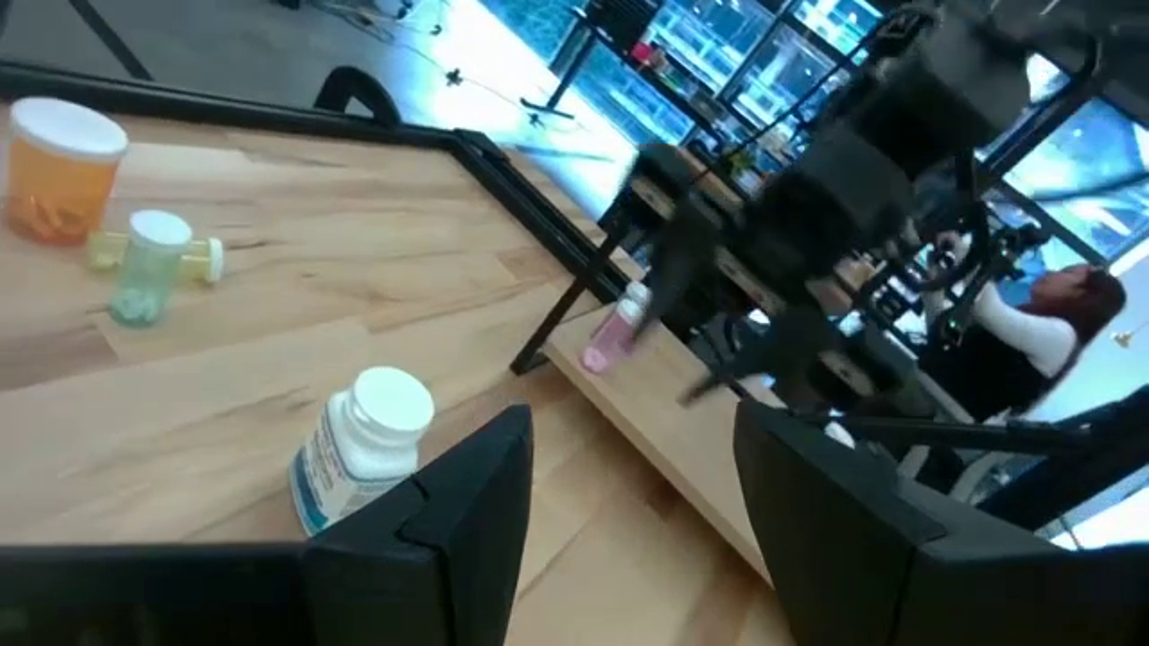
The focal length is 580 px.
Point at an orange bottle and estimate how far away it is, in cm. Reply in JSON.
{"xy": [69, 142], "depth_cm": 28.7}
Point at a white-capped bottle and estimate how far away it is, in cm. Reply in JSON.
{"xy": [356, 458], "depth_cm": 26.1}
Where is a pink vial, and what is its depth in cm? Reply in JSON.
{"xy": [613, 347], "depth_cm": 46.5}
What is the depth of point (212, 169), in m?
0.44
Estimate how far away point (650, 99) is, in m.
4.08
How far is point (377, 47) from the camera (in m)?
3.40
